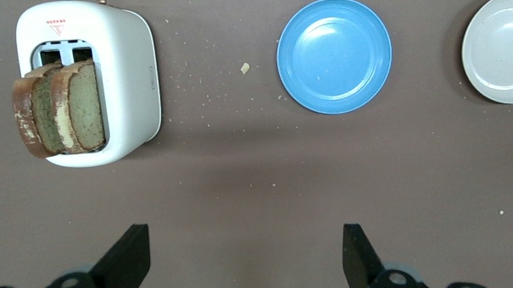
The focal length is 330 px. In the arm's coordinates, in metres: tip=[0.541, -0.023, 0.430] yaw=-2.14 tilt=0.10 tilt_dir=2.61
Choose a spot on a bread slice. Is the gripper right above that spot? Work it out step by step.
Bread slice: at (74, 86)
Where the gripper would land: (261, 95)
Offset right in the image ≈ -0.210 m
Offset up in the image ≈ 0.048 m
Image right, in the arm's axes = (cos(yaw), sin(yaw)) = (cos(-2.14), sin(-2.14)) = (-0.539, -0.842)
Image up, in the arm's axes = (-sin(yaw), cos(yaw)) = (0.842, -0.539)
Move = offset right · image right + offset up · image up = -0.210 · (-0.539, -0.842) + 0.048 · (0.842, -0.539) = (0.154, 0.151) m
Goal = tip + move = (0.541, -0.023) + (0.154, 0.151) = (0.695, 0.128) m
Distance to move = √(0.154² + 0.151²) = 0.216 m
Lined up (within 0.02 m)? 0.216 ≥ 0.02, so no
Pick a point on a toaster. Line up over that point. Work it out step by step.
Toaster: at (70, 31)
Where the gripper would land: (261, 95)
Offset right in the image ≈ -0.237 m
Offset up in the image ≈ 0.113 m
Image right, in the arm's axes = (cos(yaw), sin(yaw)) = (cos(-2.14), sin(-2.14)) = (-0.539, -0.842)
Image up, in the arm's axes = (-sin(yaw), cos(yaw)) = (0.842, -0.539)
Move = offset right · image right + offset up · image up = -0.237 · (-0.539, -0.842) + 0.113 · (0.842, -0.539) = (0.223, 0.139) m
Goal = tip + move = (0.541, -0.023) + (0.223, 0.139) = (0.764, 0.116) m
Distance to move = √(0.223² + 0.139²) = 0.263 m
Lined up to begin with (within 0.02 m)? 0.263 ≥ 0.02, so no
